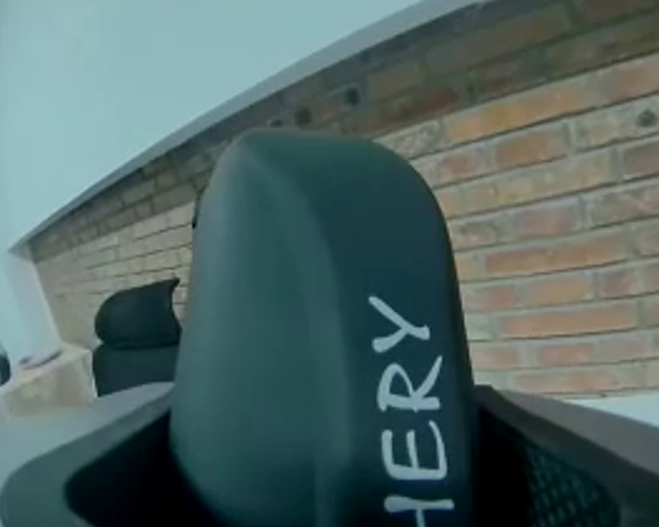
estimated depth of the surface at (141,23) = 27.3 inches
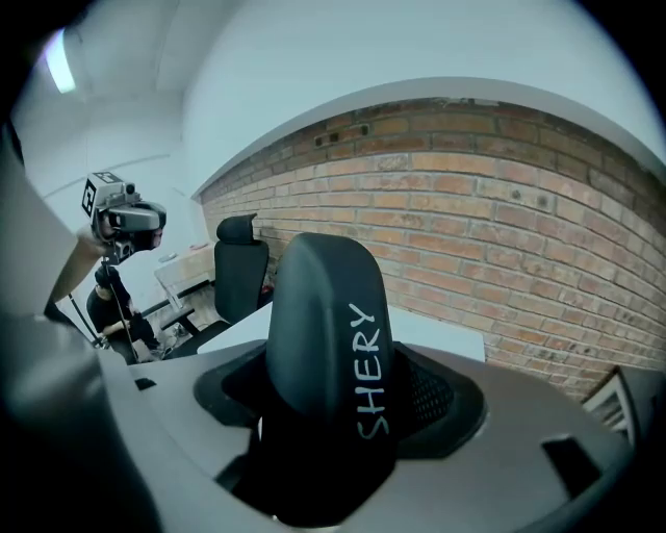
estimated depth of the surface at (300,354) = 3.3 inches
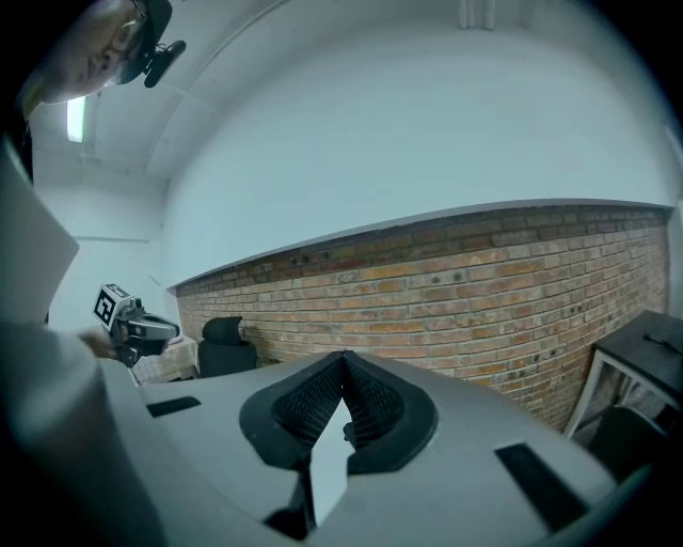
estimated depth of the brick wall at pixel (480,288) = 20.0 inches
